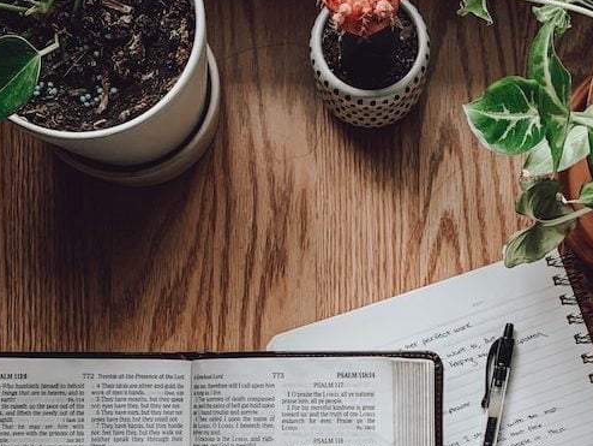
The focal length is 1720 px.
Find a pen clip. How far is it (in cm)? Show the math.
Location: (490, 372)
Edge pixels: (484, 409), (496, 339)
Size in pixels = sqrt((496 - 484)^2 + (409 - 339)^2) = 71 px
True size ≈ 4.2 cm
Distance = focal length * true size / size in pixels = 1720 * 4.2 / 71 = 101.7 cm
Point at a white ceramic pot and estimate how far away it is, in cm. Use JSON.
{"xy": [120, 137], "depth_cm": 92.4}
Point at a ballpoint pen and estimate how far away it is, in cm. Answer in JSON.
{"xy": [489, 434], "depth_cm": 101.3}
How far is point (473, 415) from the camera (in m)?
1.020
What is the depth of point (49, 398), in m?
1.020
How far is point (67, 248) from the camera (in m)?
1.042
